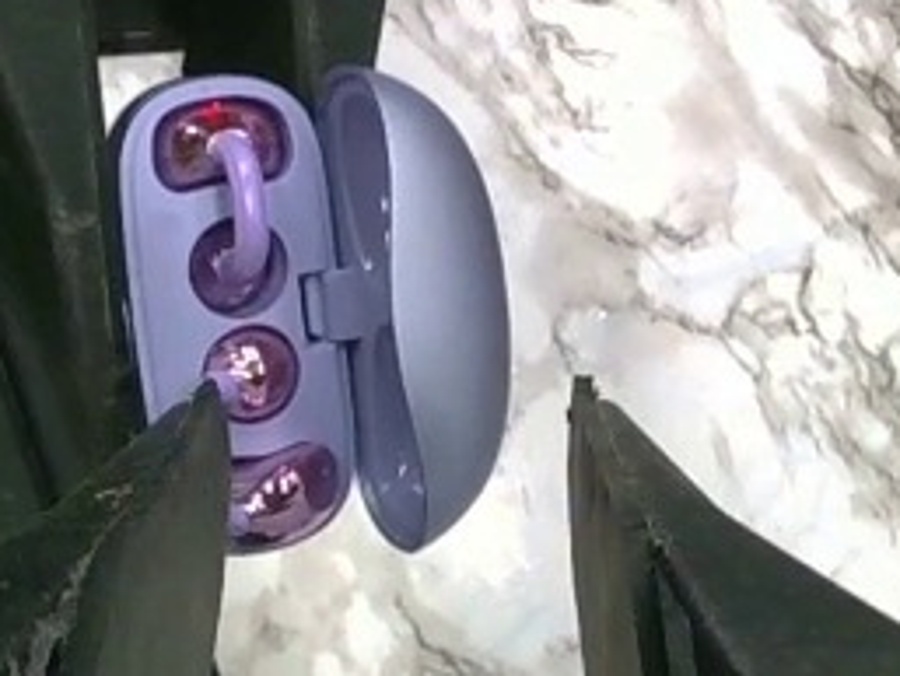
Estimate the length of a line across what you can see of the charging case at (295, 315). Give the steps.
Actual size: about 4.7 cm
Endpoints: (131, 327), (505, 300)
Size in pixels = sqrt((505 - 131)^2 + (327 - 300)^2) = 375 px
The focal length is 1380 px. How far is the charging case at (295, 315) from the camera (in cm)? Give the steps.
Depth = focal length * actual size / size in pixels = 1380 * 4.7 / 375 = 17.3 cm
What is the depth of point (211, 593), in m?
0.135
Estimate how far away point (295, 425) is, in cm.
17.8
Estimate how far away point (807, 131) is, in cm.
52.2
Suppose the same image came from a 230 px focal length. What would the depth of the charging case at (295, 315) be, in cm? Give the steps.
Depth = focal length * actual size / size in pixels = 230 * 4.7 / 375 = 2.9 cm
